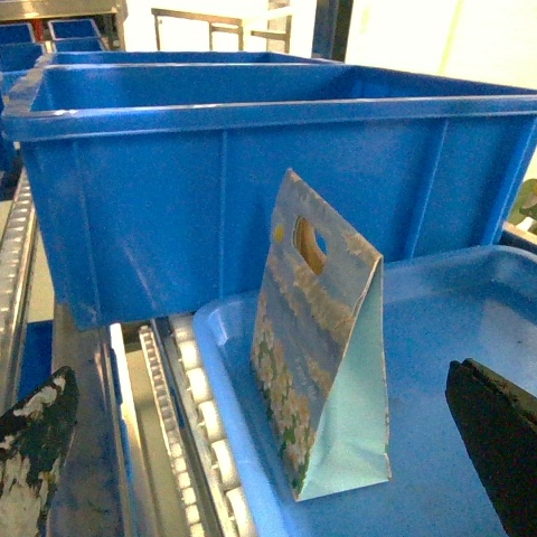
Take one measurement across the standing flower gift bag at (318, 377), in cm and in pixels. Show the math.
Physical size ≈ 17.1 cm
Endpoints: (312, 188), (323, 495)
Size in pixels = √((323 − 312)² + (495 − 188)²) = 307 px
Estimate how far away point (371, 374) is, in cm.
21.5
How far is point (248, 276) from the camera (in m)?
0.389
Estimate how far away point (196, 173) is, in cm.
32.6
